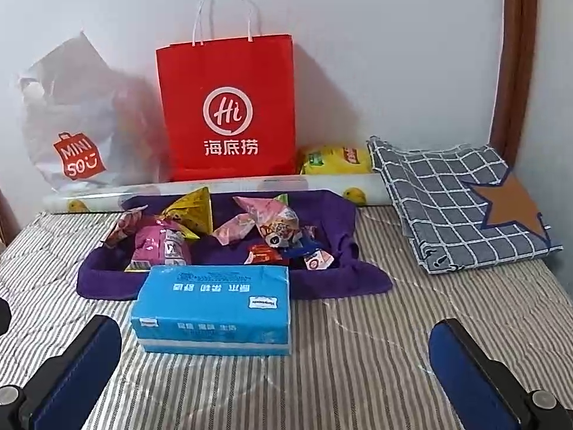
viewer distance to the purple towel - 16in.
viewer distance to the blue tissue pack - 13in.
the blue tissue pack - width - 4in.
